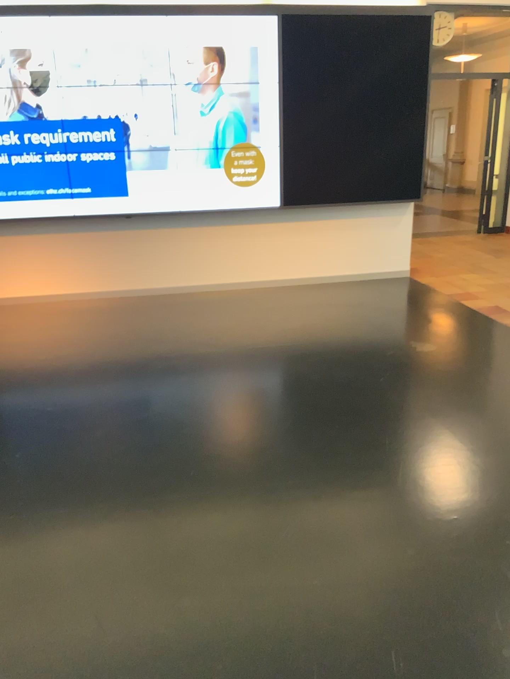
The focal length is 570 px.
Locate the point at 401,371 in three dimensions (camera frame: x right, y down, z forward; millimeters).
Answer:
(1012, 271, 3916)

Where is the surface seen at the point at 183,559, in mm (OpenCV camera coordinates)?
(-271, 876, 2188)

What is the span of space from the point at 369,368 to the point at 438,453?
1.16 metres

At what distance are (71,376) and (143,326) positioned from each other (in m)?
1.11

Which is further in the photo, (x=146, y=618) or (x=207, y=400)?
(x=207, y=400)

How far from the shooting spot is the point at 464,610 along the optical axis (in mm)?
1922

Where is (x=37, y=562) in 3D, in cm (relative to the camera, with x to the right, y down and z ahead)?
(-84, 89, 220)

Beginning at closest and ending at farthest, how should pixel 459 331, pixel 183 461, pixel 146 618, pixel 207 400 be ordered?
1. pixel 146 618
2. pixel 183 461
3. pixel 207 400
4. pixel 459 331

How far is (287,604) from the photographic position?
1.97m

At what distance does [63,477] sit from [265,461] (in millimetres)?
984

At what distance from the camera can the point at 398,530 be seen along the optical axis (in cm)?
232

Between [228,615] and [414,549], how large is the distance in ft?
2.54

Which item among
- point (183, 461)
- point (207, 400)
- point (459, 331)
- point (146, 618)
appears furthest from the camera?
point (459, 331)

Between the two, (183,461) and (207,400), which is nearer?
(183,461)

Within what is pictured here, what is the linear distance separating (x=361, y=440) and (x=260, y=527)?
0.90m

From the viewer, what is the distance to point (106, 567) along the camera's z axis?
2160mm

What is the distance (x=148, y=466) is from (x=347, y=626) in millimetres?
1296

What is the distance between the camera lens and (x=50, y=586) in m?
2.08

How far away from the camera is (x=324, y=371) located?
3.94 meters

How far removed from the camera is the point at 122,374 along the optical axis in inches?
157

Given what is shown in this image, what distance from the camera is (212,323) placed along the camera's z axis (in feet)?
16.3

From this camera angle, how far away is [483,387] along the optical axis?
3645 mm
